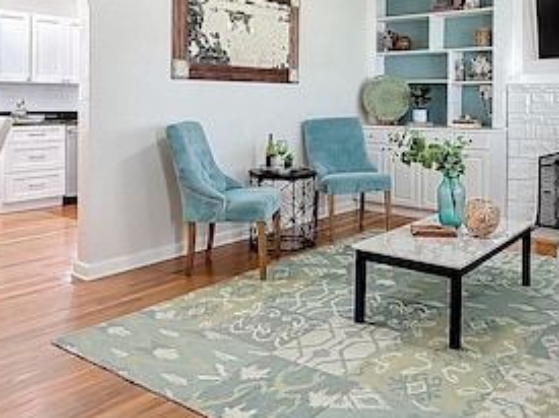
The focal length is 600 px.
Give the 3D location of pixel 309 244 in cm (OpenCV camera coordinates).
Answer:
(27, 27, 501)

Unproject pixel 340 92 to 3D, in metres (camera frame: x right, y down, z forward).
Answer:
(0.67, -1.26, 6.24)

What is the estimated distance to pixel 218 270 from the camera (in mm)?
4411

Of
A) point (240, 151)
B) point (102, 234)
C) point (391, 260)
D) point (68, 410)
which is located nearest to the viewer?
point (68, 410)

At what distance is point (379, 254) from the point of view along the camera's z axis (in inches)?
125

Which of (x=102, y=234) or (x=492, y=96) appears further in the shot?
(x=492, y=96)

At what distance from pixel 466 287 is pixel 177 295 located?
183cm

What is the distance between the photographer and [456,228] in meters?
3.61

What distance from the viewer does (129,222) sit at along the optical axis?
14.5ft

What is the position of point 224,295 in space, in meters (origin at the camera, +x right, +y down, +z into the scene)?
(-0.32, 0.51, 3.85)

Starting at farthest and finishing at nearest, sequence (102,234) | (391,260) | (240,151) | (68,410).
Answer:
(240,151)
(102,234)
(391,260)
(68,410)

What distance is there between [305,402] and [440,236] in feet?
4.68

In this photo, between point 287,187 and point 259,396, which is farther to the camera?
point 287,187

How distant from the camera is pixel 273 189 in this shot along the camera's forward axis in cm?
454

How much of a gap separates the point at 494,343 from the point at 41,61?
6.04m

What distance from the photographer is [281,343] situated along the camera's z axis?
10.1ft

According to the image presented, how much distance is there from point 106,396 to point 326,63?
422 cm

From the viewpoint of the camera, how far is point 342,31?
242 inches

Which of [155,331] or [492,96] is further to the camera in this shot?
[492,96]

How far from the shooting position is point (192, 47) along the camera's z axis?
182 inches

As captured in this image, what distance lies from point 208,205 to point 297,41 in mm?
2207

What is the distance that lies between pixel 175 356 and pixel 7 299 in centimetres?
146

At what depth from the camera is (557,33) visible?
5.31m
